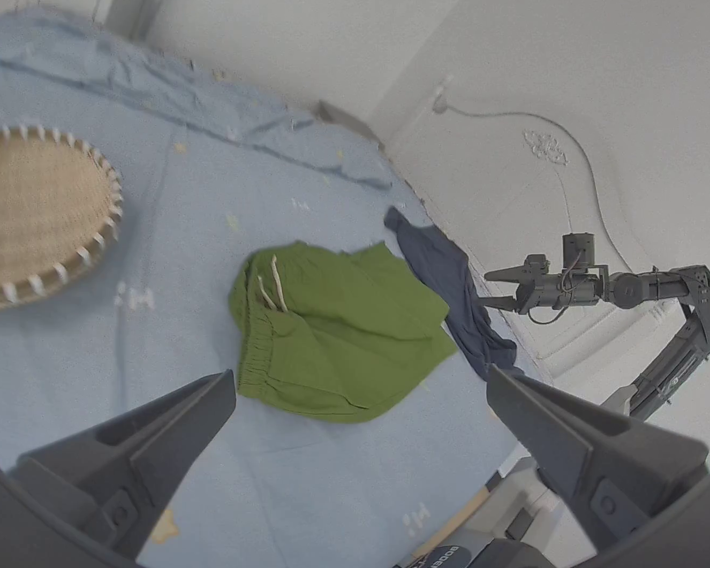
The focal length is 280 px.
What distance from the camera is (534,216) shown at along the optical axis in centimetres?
88.2

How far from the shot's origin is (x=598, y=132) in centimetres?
66.9

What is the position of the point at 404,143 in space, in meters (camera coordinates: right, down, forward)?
(0.277, -0.774, 1.400)

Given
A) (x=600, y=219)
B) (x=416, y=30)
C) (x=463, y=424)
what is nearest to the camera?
(x=463, y=424)

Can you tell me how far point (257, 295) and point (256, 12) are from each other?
5.352 ft

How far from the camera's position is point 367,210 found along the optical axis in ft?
2.749

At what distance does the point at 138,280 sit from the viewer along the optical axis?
0.984 feet

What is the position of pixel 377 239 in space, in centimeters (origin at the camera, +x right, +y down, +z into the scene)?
(6.1, -12.4, 75.9)

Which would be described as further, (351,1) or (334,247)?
(351,1)

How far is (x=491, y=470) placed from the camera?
448 millimetres

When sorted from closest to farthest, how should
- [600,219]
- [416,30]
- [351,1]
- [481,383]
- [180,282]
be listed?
[180,282], [481,383], [600,219], [351,1], [416,30]

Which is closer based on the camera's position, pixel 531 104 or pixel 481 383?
pixel 481 383

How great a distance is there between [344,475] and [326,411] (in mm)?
86

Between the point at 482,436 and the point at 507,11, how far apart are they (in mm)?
1843

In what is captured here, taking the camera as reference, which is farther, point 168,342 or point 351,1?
point 351,1

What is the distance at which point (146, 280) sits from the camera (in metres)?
0.308

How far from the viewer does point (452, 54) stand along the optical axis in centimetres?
119.9

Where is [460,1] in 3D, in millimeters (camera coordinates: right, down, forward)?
(687, -1777, 1137)

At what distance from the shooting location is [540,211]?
2.835 ft

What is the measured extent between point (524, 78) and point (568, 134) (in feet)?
1.204

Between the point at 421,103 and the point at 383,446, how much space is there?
1.639m

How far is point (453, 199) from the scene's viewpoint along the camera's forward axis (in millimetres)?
1157

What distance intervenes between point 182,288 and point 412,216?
0.891 m
